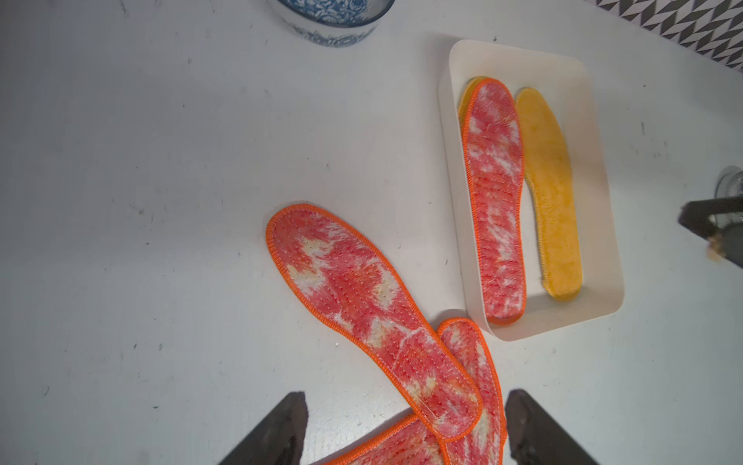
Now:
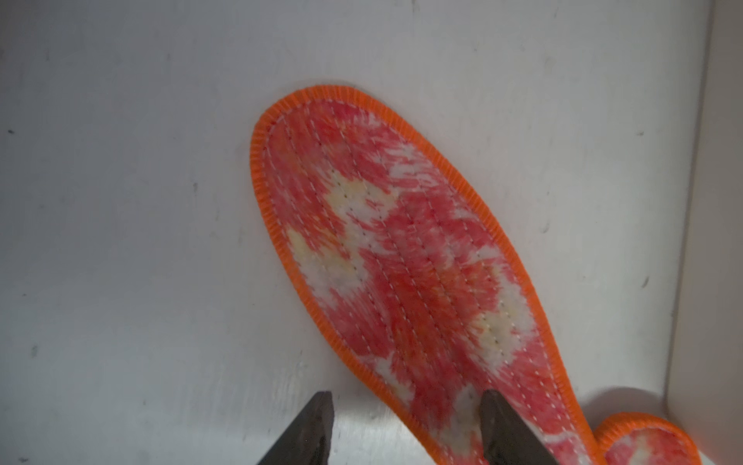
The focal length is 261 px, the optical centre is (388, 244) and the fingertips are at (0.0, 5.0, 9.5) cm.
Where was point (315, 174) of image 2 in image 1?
[296, 240]
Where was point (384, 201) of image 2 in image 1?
[327, 246]
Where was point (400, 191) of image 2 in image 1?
[333, 241]
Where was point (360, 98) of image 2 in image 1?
[311, 207]
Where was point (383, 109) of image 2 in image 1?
[322, 210]
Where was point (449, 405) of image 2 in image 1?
[369, 327]
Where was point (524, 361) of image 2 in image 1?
[397, 301]
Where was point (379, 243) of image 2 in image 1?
[328, 264]
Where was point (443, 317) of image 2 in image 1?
[360, 290]
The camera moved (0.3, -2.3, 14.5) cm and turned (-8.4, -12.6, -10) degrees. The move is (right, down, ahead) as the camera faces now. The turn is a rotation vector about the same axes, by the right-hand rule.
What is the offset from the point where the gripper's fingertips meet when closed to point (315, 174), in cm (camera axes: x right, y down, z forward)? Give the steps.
Match in image 1: (296, 240)
Lens distortion: small
With the camera's turn undone = (296, 240) rotated by (8.4, 12.6, 10) degrees = (361, 192)
Disparity in x = 361 - 315 = 46 px
Pixels from centre = 361 - 388 = -27 px
Depth = (focal length × move right - pixels from centre × move ahead) / disparity = (261 × 0.3 - (-27) × 14.5) / 46 = (78.3 - (-391.5)) / 46 = 469.8 / 46 = 10.2 cm
Right of the camera = (x - centre x) × depth / focal length = (315 - 388) × 10.2 / 261 = -2.9 cm
Down from the camera = (y - centre y) × depth / focal length = (174 - 244) × 10.2 / 261 = -2.7 cm
From the fingertips = (right, down, depth) - fingertips = (-2.9, -2.7, 10.2) - (0.0, 5.0, 9.5) = (-2.9, -7.7, 0.7) cm
Between the fingers? no
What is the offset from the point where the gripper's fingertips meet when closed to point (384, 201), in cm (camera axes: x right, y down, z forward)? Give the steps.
Match in image 1: (327, 246)
Lens distortion: small
With the camera's turn undone = (327, 246) rotated by (8.4, 12.6, 10) degrees = (389, 202)
Disparity in x = 389 - 384 = 5 px, too small to triangulate
Estimated depth ≈ 10.1 cm
Right of the camera = (x - centre x) × depth / focal length = (384 - 388) × 10.1 / 261 = -0.2 cm
Down from the camera = (y - centre y) × depth / focal length = (201 - 244) × 10.1 / 261 = -1.7 cm
From the fingertips = (right, down, depth) - fingertips = (-0.2, -1.7, 10.1) - (0.0, 5.0, 9.5) = (-0.2, -6.7, 0.6) cm
Between the fingers? no
